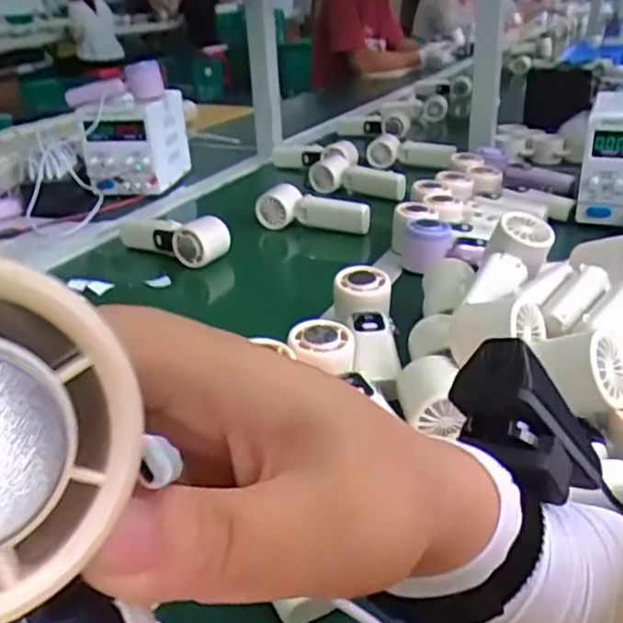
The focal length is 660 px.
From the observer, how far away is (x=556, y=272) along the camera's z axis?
1.875 feet

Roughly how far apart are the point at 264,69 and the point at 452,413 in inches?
41.41

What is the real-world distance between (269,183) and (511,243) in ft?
2.466

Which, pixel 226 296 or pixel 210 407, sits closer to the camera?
pixel 210 407

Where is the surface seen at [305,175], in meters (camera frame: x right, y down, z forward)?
(-0.012, -0.262, 1.274)

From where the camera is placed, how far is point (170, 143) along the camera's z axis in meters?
1.159

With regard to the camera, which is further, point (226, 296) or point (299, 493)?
point (226, 296)

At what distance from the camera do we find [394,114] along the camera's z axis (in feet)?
5.098

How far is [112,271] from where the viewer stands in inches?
46.29

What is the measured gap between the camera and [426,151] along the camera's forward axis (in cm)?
122.4

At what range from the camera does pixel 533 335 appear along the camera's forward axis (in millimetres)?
469

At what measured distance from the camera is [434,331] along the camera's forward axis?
561 mm

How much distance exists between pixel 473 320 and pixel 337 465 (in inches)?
14.47

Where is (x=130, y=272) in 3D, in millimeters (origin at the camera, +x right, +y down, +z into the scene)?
(-319, -69, 1162)

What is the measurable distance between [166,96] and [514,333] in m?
0.886

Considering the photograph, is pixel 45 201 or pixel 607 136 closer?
pixel 607 136

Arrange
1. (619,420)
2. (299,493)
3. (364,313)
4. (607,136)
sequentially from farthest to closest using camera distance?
1. (607,136)
2. (364,313)
3. (619,420)
4. (299,493)

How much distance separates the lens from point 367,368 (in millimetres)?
543

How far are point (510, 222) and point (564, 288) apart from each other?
99 millimetres

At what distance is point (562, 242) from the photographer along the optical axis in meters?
0.853

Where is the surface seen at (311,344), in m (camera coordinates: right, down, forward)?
(0.000, 0.026, 0.533)

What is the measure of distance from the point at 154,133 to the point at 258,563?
3.586ft

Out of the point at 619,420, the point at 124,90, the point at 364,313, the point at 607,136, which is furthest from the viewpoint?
the point at 124,90
